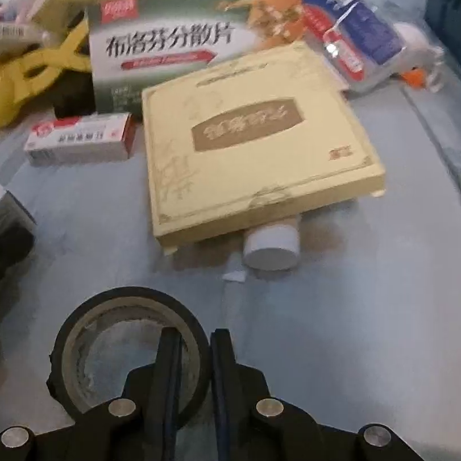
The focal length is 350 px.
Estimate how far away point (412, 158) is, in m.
0.189
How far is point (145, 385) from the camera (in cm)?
9.3
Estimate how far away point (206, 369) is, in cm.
11.0
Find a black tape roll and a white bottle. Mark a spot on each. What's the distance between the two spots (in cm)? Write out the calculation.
Black tape roll: pixel (88, 343), depth ≈ 12.2 cm
White bottle: pixel (271, 246), depth ≈ 14.3 cm
Offset across the image ≈ 7.9 cm
Depth offset = 14.3 - 12.2 = 2.1 cm
Distance = √(offset across the image² + depth offset²) = √(7.9² + 2.1²) = 8.2 cm
